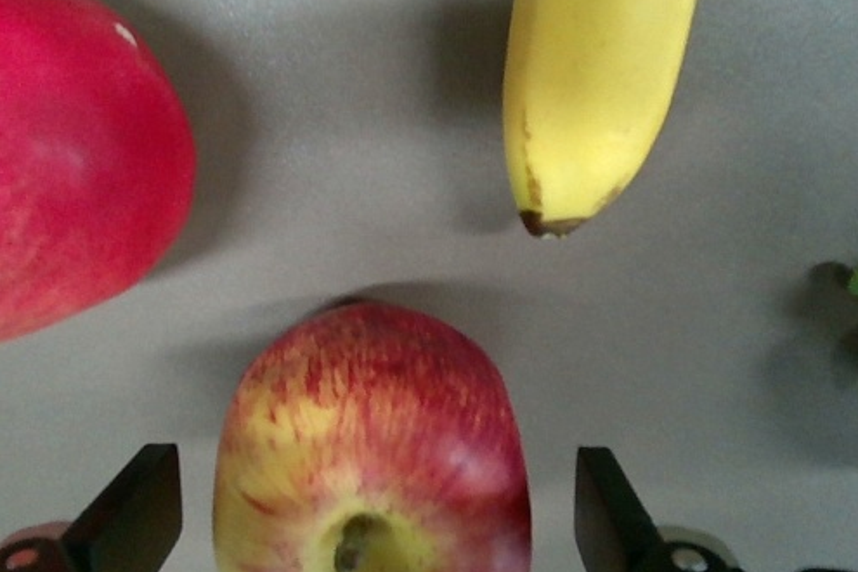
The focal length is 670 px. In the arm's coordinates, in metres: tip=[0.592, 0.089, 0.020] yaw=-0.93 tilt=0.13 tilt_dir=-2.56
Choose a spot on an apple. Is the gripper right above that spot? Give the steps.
Apple: at (373, 474)
Where the gripper would land: (377, 483)
Offset right in the image ≈ 0.003 m
Offset up in the image ≈ 0.026 m
Image right, in the arm's axes = (cos(yaw), sin(yaw)) = (cos(-0.93), sin(-0.93)) = (0.598, -0.802)
Image up, in the arm's axes = (-sin(yaw), cos(yaw)) = (0.802, 0.598)
Move = offset right · image right + offset up · image up = 0.003 · (0.598, -0.802) + 0.026 · (0.802, 0.598) = (0.023, 0.013) m
Target = tip + move = (0.592, 0.089) + (0.023, 0.013) = (0.615, 0.102) m
Length of the move = √(0.023² + 0.013²) = 0.026 m
Lined up (within 0.02 m)? 0.026 ≥ 0.02, so no
